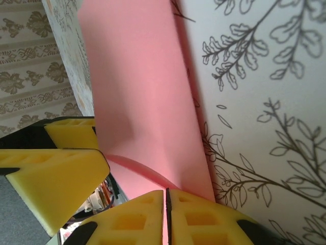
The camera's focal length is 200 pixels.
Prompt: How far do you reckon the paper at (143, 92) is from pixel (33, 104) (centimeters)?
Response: 69.6 centimeters.

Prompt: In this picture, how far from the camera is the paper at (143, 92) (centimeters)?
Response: 8.8 centimeters.

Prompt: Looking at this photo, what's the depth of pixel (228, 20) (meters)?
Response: 0.045 meters.

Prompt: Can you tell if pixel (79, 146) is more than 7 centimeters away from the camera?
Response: Yes.

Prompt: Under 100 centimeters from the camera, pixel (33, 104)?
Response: Yes.

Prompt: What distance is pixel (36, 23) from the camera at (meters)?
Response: 0.569 meters.

